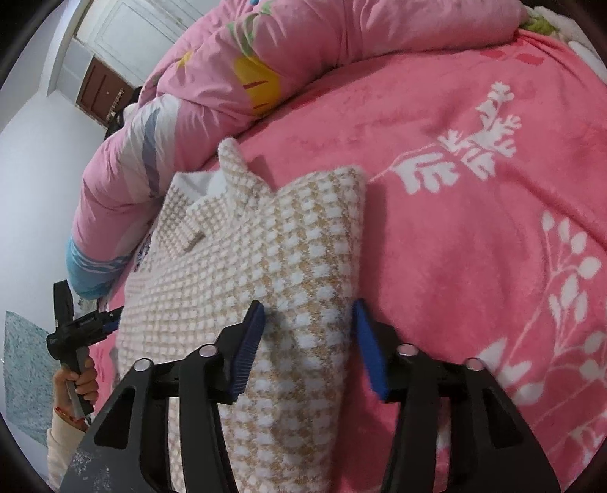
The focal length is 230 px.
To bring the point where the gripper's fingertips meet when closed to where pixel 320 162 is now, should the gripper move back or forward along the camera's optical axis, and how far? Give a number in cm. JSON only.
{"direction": "forward", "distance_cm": 8.6}

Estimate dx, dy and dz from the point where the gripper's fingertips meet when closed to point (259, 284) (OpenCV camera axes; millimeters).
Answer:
(-32, -15, 10)

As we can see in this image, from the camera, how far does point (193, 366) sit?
2.61 inches

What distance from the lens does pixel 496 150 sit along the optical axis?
10.8cm

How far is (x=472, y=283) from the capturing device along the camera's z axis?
9.0cm

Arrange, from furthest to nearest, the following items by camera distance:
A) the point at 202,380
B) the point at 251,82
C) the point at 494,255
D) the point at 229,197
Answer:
the point at 251,82 > the point at 229,197 > the point at 494,255 > the point at 202,380

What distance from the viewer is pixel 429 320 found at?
0.323ft

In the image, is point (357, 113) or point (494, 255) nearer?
point (494, 255)

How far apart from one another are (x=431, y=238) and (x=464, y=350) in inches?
2.50

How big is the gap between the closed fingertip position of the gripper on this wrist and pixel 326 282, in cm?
2.3

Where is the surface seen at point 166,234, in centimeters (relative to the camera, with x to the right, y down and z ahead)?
(-22.4, -2.3, 31.4)

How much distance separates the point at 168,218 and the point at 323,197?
0.284 metres

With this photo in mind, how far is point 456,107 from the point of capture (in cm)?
14.7

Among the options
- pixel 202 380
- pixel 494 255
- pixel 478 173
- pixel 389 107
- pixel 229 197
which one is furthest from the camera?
pixel 229 197

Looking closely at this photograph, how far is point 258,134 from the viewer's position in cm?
34.5

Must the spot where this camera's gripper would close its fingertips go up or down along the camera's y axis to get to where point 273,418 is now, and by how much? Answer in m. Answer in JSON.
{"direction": "down", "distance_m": 0.048}

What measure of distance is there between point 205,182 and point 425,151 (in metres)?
0.289

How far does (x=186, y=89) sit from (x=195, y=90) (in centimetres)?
2.8

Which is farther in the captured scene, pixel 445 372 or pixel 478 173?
pixel 478 173

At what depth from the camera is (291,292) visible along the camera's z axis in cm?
12.4

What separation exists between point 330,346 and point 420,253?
6.9cm

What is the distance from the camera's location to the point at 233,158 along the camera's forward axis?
23.5 cm

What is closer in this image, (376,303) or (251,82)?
(376,303)

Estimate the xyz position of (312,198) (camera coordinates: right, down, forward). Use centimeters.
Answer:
(0.1, -3.3, 15.0)

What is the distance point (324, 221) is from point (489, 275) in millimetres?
96

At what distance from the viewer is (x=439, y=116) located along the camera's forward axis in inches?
5.93

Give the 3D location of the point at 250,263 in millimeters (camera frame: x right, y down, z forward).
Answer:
(-40, 9, 154)
